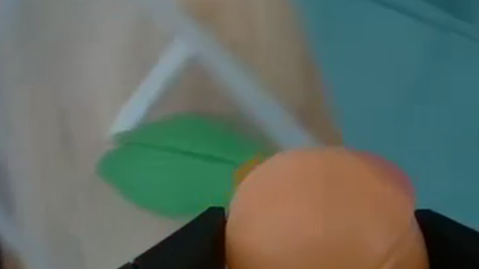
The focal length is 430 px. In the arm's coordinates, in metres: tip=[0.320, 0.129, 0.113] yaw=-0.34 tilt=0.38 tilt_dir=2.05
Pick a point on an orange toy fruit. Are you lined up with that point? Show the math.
Orange toy fruit: pixel (323, 264)
Spot straight below the gripper: (324, 234)
Gap right in the image: about 0.006 m
Gap up in the image: about 0.002 m
Image right, in the arm's axes = (cos(yaw), sin(yaw)) = (cos(-0.34), sin(-0.34)) = (0.943, -0.333)
Image up, in the arm's axes = (-sin(yaw), cos(yaw)) = (0.333, 0.943)
Move = gap right * image right + gap up * image up = 0.006 * (0.943, -0.333) + 0.002 * (0.333, 0.943) = (0.006, 0.000) m
New position = tip + move = (0.320, 0.129) + (0.006, 0.000) = (0.326, 0.129) m
Length of the move = sqrt(0.006^2 + 0.000^2) = 0.006 m
Lined up (within 0.02 m)? 0.006 < 0.02, so yes
